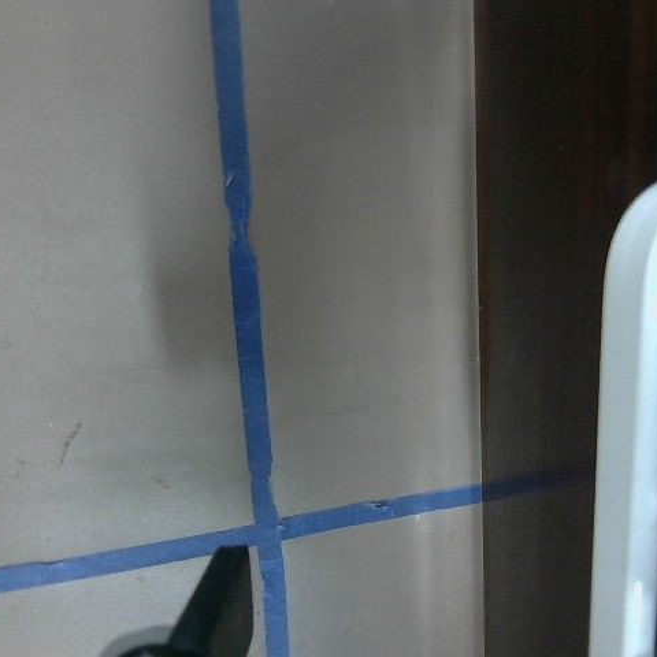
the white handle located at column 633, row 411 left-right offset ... 3.7 centimetres to the right
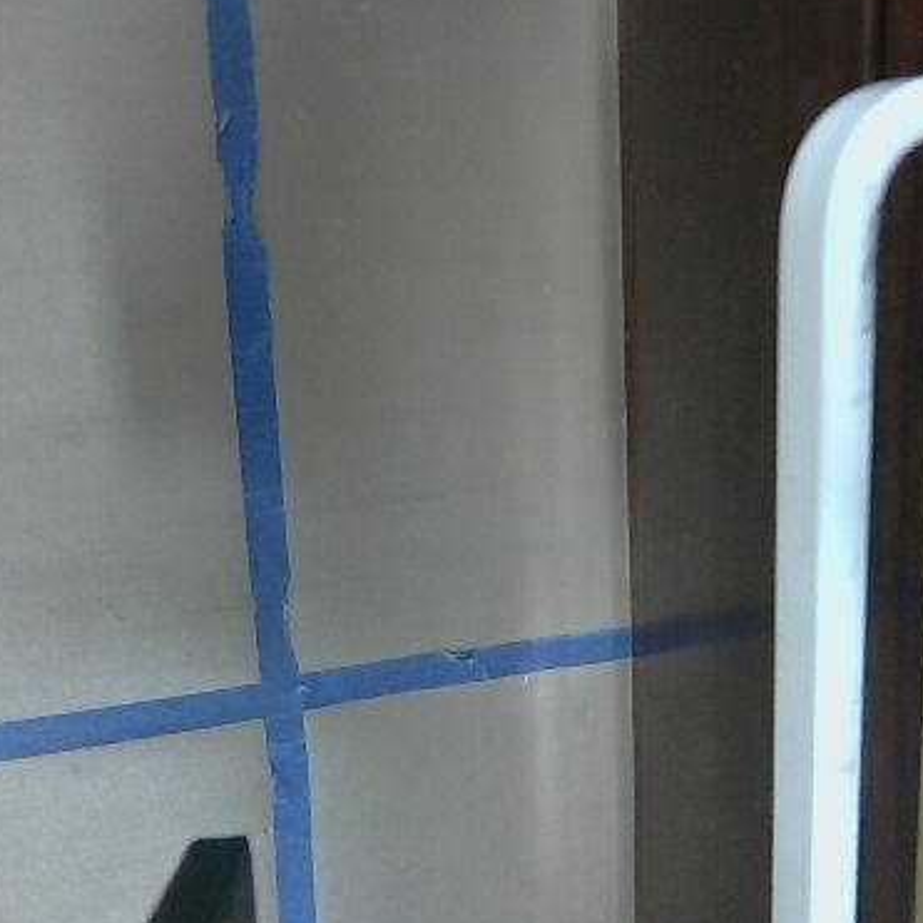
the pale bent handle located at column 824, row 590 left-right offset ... 3.0 centimetres to the right
